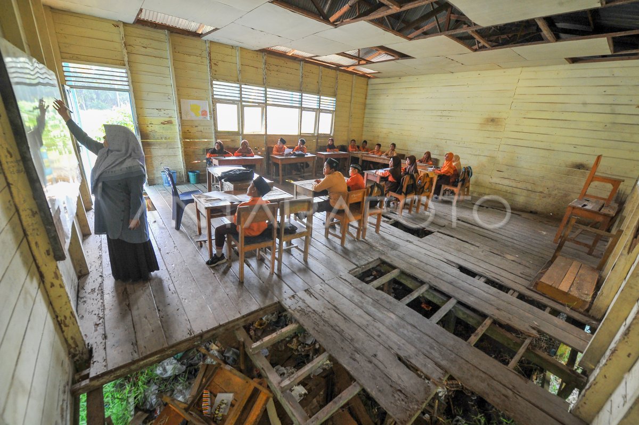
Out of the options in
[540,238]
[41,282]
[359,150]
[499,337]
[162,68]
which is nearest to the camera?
[41,282]

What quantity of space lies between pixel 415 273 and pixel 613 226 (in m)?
5.04

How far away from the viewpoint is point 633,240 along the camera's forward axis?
2.44 metres

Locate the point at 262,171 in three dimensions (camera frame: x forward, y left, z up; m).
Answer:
(8.02, 1.73, 1.25)

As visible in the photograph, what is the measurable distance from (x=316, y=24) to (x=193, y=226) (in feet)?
13.4

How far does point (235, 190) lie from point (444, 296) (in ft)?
10.1

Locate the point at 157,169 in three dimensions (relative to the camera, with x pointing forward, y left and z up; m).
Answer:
(6.39, 3.96, 1.06)

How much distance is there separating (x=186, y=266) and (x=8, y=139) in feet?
6.61

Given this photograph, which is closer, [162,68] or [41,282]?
[41,282]

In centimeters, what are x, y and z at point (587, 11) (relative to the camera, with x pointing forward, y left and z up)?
(369, -378, 283)

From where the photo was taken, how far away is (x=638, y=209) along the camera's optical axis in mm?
2770

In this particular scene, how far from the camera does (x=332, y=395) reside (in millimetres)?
2480

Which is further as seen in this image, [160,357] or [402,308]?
[402,308]

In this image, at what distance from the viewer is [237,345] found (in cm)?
259

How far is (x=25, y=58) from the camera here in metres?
1.68

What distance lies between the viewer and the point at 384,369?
2018 millimetres

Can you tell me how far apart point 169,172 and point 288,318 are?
263 cm

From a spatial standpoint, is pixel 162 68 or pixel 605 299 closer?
pixel 605 299

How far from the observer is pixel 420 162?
25.2 ft

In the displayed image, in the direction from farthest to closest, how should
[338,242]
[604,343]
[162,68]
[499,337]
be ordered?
[162,68] → [338,242] → [499,337] → [604,343]

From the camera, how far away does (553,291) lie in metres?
2.93

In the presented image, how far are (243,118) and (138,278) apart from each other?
5689mm

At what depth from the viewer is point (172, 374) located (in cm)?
243
